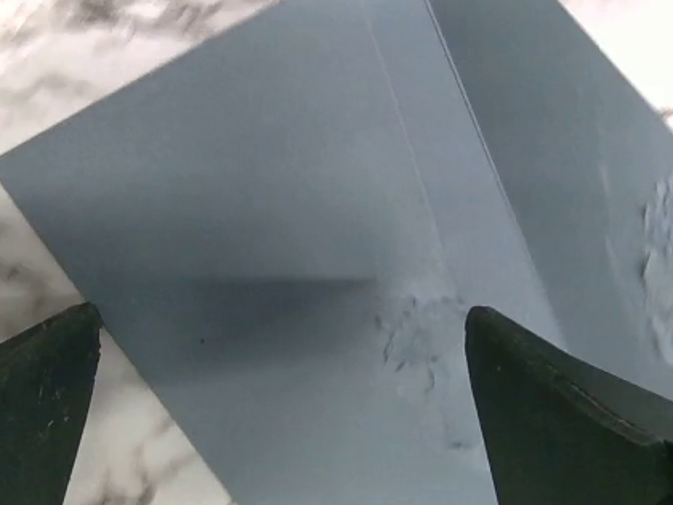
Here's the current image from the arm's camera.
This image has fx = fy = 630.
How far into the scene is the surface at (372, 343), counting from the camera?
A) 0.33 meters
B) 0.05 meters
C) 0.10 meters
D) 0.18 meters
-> D
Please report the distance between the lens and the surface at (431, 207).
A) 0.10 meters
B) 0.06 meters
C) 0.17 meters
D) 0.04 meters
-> C
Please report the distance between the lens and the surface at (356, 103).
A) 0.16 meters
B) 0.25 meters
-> A
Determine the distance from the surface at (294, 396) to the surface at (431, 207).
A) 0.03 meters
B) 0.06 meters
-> B
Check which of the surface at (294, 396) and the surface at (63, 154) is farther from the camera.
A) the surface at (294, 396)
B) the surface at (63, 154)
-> A
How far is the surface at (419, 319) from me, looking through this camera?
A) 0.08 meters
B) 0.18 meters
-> B
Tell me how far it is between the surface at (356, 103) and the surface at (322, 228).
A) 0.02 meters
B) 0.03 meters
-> B
